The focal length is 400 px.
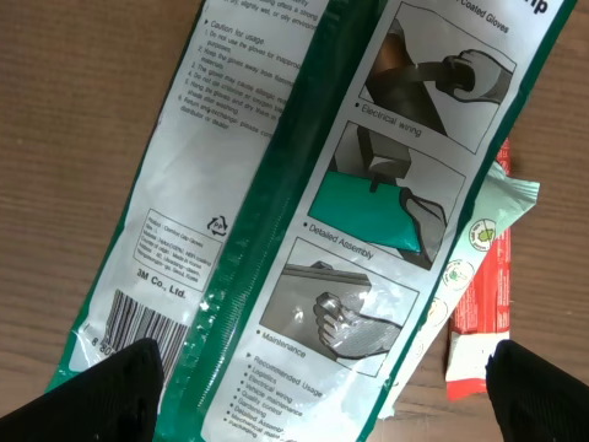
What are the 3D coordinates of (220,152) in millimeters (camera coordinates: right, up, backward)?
(-29, 27, -158)

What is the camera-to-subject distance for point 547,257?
0.184 meters

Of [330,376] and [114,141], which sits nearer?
[330,376]

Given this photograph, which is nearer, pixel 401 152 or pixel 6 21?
pixel 401 152

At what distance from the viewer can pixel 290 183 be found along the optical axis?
152 millimetres

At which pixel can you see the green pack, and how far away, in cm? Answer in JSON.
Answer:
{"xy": [355, 160], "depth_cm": 14.5}

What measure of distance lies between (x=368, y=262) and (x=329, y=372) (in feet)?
0.152

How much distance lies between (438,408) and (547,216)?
0.108 meters

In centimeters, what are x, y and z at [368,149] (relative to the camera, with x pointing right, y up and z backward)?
(2.7, 2.6, -14.4)

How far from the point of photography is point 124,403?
0.084 meters

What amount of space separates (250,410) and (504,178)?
143 millimetres

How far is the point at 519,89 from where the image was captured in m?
0.144

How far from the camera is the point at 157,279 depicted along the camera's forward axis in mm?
166

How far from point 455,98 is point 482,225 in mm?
49

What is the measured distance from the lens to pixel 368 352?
0.151 m

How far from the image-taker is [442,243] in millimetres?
145

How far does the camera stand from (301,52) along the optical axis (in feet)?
0.484

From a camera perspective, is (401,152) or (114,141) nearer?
(401,152)
